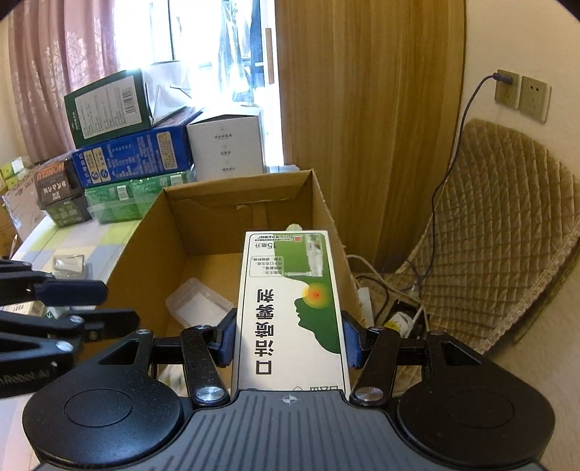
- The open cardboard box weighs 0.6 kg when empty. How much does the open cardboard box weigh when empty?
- 0.6 kg
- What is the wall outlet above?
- The tan chair
- In this photo, does the quilted tan chair cover at (508,225) lie less than 68 centimetres from the point the shot was taken from? True or false?
- true
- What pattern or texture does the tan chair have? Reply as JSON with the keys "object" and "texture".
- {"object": "tan chair", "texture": "quilted"}
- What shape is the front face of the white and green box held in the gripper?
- A tall rectangle
- What depth would a depth sensor at the camera report for the spot at (270,337)?
- about 11 centimetres
